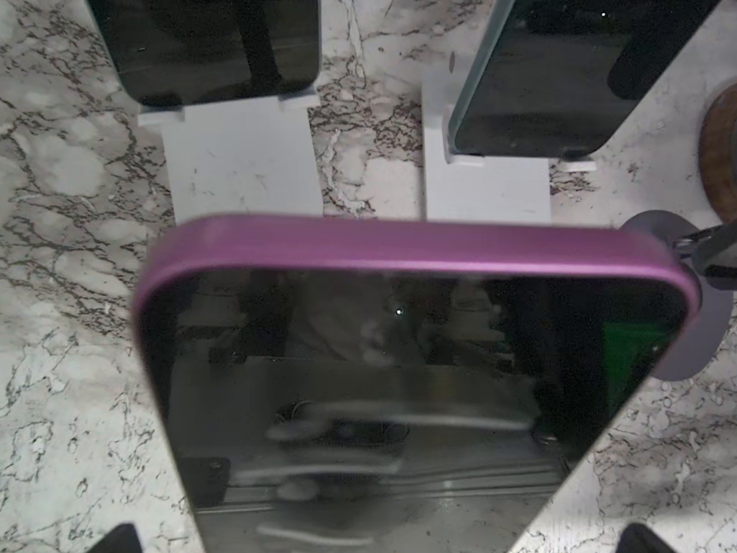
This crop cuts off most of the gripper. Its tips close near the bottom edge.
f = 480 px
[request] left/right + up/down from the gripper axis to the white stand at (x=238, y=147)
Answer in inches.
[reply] left 2.3 inches, then up 1.5 inches
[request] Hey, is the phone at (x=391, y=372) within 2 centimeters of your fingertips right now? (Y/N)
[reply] N
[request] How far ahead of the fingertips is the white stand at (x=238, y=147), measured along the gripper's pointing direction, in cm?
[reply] 15.5 centimeters
